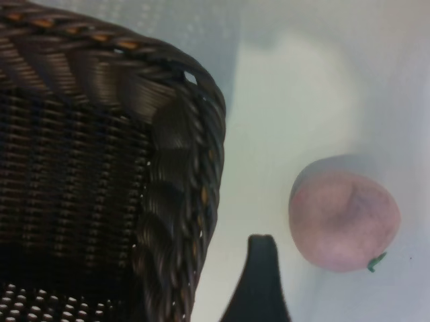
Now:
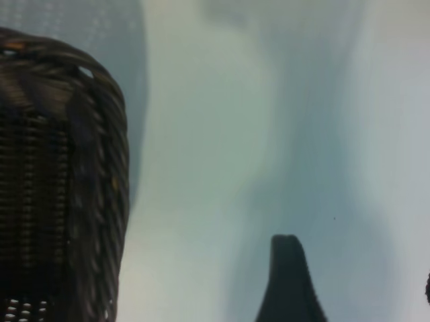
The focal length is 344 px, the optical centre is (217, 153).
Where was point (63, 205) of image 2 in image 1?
[134, 208]
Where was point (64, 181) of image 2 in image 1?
[138, 184]
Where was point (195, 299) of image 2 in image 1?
out of view
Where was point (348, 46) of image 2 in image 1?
out of view
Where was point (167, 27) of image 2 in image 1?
[262, 37]
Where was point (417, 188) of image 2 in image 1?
out of view
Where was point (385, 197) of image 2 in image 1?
out of view
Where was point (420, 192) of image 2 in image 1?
out of view
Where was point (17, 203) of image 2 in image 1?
[90, 201]
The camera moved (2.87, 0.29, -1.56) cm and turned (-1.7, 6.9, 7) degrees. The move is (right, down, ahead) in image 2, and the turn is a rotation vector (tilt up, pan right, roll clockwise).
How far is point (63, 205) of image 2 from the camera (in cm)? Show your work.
Same point in image 1: (134, 208)
Lens distortion: small
With the camera's turn undone = (134, 208) rotated by (1.7, -6.9, -7) degrees = (96, 212)
Parallax in x = 96 - 63 = 33 px
Pixels from centre = 96 - 217 = -121 px
Depth = (focal length × move right - pixels from centre × move ahead) / parallax = (344 × 2.87 - (-121) × (-1.56)) / 33 = (987.28 - 188.76) / 33 = 798.52 / 33 = 24.2 cm
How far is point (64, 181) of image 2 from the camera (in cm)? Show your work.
Same point in image 1: (138, 184)
Lens distortion: small
With the camera's turn undone = (138, 184) rotated by (1.7, -6.9, -7) degrees = (97, 187)
Parallax in x = 97 - 64 = 33 px
Pixels from centre = 97 - 217 = -120 px
Depth = (focal length × move right - pixels from centre × move ahead) / parallax = (344 × 2.87 - (-120) × (-1.56)) / 33 = (987.28 - 187.2) / 33 = 800.08 / 33 = 24.2 cm
